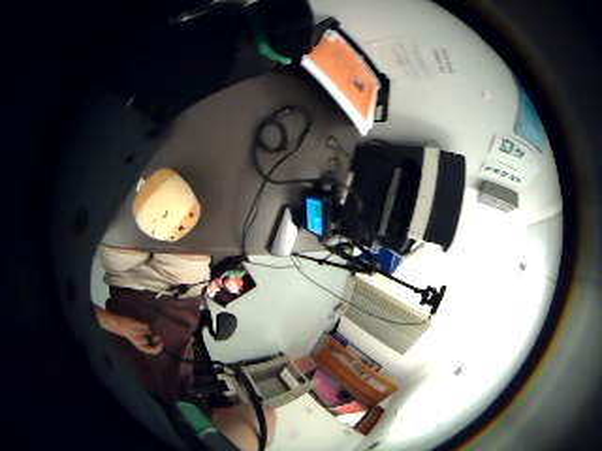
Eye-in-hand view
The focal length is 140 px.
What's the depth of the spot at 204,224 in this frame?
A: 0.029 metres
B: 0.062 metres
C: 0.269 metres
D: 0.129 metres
C

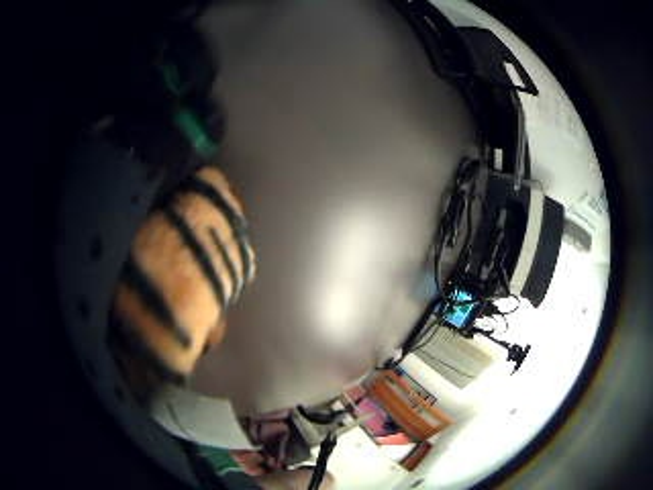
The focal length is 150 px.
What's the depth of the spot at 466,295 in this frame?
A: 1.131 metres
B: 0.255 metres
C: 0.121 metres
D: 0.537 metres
B

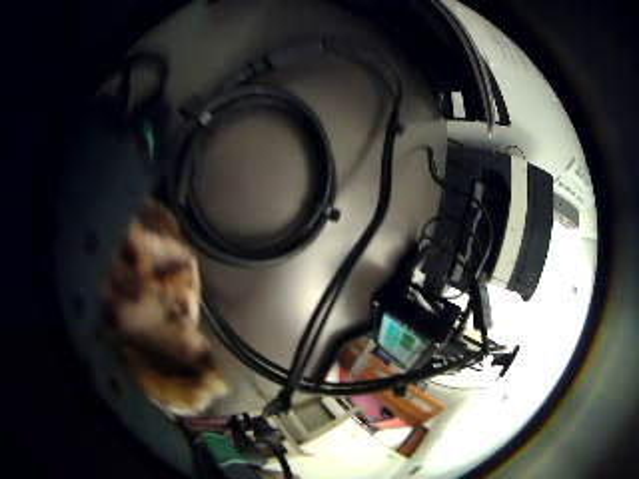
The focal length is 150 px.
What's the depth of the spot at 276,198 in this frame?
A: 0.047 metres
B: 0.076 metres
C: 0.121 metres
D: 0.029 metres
B

